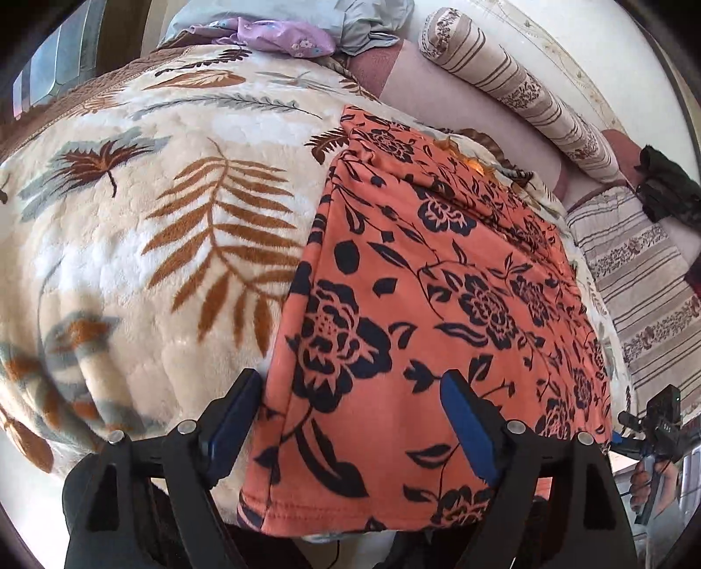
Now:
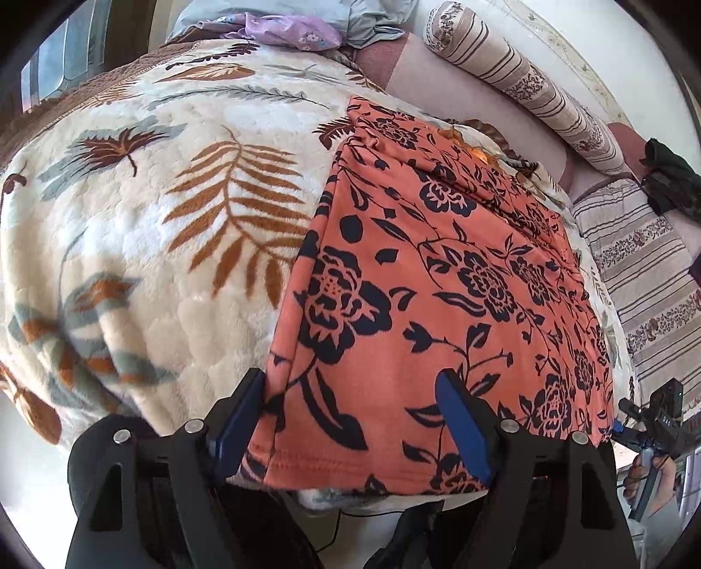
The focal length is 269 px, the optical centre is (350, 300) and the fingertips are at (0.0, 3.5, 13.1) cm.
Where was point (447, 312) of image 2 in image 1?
[448, 345]
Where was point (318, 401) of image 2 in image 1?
[314, 453]
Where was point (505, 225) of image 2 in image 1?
[504, 242]
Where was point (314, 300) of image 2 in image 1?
[308, 343]
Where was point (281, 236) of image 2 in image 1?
[270, 269]
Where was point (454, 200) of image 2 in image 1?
[453, 218]
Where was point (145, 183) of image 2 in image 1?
[124, 205]
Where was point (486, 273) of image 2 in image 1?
[487, 298]
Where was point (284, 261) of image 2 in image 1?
[273, 300]
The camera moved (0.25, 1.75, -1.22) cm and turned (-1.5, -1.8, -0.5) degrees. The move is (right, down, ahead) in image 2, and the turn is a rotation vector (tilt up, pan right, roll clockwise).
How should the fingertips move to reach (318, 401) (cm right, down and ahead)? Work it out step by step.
In image 1: (314, 453)
Lens distortion: too large to triangulate
Depth by eye ≈ 11.7 cm
Right of the camera ≈ -1.5 cm
Down from the camera ≈ 4.7 cm
Offset = (right, down, depth) - fingertips = (-1.5, 4.7, 11.7) - (0.0, 3.5, 13.1) = (-1.5, 1.2, -1.4) cm
Would the fingertips close on that exact spot? yes
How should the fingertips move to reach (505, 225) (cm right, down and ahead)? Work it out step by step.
In image 1: (504, 242)
Lens distortion: too large to triangulate
Depth by eye ≈ 26.0 cm
Right of the camera ≈ 17.6 cm
Down from the camera ≈ -8.5 cm
Offset = (right, down, depth) - fingertips = (17.6, -8.5, 26.0) - (0.0, 3.5, 13.1) = (17.6, -12.0, 12.9) cm
Would the fingertips close on that exact spot? no
